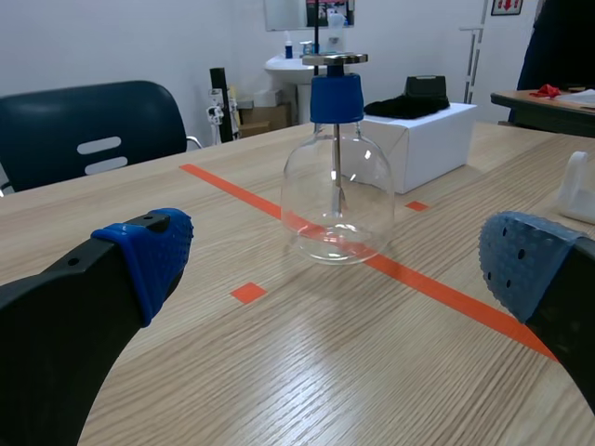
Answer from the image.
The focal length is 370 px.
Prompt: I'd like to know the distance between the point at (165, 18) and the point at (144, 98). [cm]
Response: 153.4

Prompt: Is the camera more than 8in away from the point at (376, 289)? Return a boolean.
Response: true

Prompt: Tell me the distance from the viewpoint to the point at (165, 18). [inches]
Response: 82.0

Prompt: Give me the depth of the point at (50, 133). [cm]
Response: 75.8

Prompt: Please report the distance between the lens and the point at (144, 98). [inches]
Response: 35.5

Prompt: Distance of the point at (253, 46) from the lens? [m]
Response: 2.588

